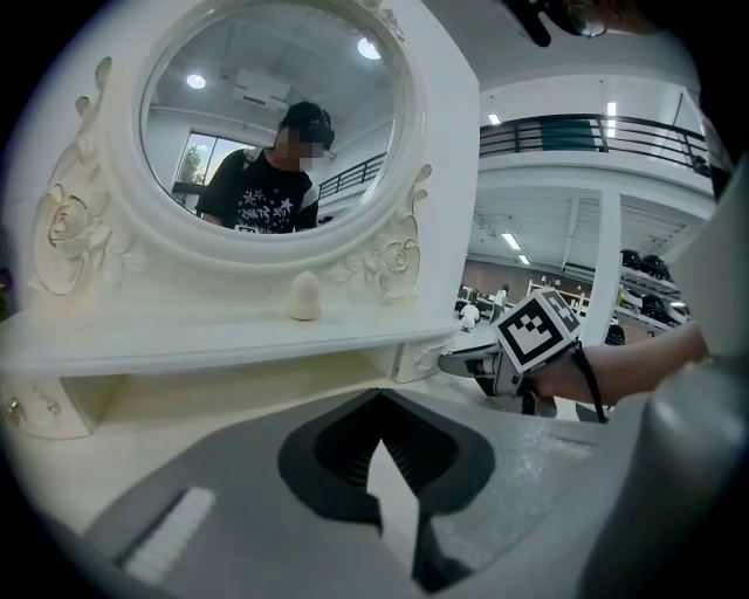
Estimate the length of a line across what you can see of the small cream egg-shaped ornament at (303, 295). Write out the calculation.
Actual span ≈ 3.9 cm
Opposite edges: (287, 295), (320, 295)
Apparent span = 320 - 287 = 33 px
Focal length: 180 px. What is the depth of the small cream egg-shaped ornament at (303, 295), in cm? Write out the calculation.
Depth = focal length * actual span / apparent span = 180 * 3.9 / 33 = 21.3 cm
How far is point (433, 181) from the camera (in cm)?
38.5
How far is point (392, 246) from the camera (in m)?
0.318
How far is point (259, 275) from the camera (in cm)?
19.1
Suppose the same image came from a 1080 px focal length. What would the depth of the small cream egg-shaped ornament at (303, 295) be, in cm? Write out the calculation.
Depth = focal length * actual span / apparent span = 1080 * 3.9 / 33 = 127.6 cm
